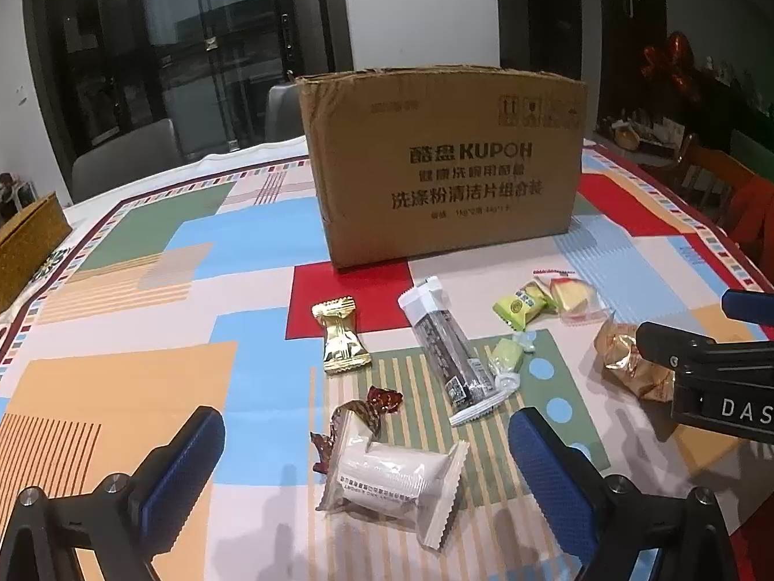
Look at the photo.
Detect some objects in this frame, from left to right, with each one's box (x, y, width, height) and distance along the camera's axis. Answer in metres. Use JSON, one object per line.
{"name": "gray chair", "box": [70, 118, 114, 85], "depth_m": 0.707}
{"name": "gray chair", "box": [265, 83, 39, 59], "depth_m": 0.847}
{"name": "cardboard box", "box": [298, 66, 288, 201], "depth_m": 0.235}
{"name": "gold wrapped candy", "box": [311, 297, 60, 77], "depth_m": 0.221}
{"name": "white wrapped snack", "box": [317, 401, 151, 148], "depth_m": 0.132}
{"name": "clear plastic snack packet", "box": [398, 276, 97, 134], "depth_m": 0.183}
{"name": "clear plastic snack packet", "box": [533, 269, 77, 55], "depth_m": 0.229}
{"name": "gold wrapped candy", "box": [594, 316, 80, 86], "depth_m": 0.169}

